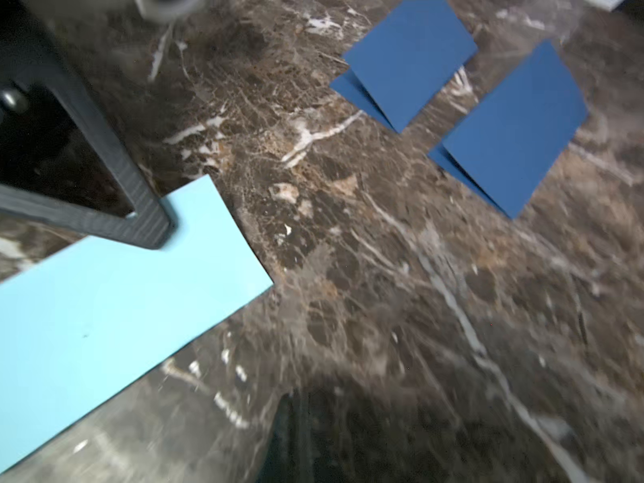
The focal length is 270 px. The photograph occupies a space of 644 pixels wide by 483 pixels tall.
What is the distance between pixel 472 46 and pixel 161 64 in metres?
0.239

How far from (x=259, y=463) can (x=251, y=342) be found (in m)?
0.059

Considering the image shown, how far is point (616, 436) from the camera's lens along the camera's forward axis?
128 millimetres

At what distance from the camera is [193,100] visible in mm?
173

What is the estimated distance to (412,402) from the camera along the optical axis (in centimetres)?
11.9

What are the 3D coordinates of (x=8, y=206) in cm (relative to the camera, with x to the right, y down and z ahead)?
(-10.5, -1.1, 8.1)

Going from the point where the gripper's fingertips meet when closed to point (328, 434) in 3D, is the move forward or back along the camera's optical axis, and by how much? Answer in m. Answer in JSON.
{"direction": "back", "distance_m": 0.024}

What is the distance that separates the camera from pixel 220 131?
6.49 inches

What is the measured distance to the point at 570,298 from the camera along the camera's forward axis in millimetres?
153

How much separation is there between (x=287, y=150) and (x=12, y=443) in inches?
6.76

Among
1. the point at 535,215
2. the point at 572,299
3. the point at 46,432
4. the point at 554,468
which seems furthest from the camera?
the point at 535,215

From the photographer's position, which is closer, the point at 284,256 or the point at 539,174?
the point at 284,256

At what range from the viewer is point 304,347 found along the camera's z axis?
120mm

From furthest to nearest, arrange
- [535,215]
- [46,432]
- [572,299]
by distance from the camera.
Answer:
[535,215], [572,299], [46,432]

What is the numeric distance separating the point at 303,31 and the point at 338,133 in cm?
10.4

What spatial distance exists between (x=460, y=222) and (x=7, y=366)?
8.66 inches

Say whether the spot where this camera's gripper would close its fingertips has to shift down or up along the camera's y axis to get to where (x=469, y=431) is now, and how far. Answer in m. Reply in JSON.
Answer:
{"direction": "down", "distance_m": 0.021}

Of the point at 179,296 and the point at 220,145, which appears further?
the point at 220,145

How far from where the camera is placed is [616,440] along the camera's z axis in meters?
0.127

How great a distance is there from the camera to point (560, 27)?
274mm

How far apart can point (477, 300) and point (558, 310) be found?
0.042m

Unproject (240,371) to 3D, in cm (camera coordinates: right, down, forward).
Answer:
(-3.5, 5.2, 11.2)

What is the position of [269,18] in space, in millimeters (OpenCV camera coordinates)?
(-44, -170, 223)

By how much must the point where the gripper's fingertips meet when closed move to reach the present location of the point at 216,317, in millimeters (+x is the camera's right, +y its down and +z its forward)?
(-39, -21, 25)

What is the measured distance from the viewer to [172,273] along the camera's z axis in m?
0.119

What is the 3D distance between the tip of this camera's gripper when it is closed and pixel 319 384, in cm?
2.3

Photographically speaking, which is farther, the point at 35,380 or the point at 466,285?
the point at 466,285
